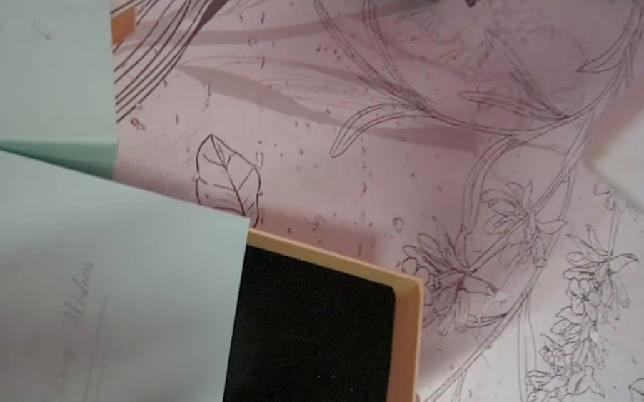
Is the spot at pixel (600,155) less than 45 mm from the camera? No.
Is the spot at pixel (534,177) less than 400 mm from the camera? Yes.
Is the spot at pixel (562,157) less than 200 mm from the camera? No.
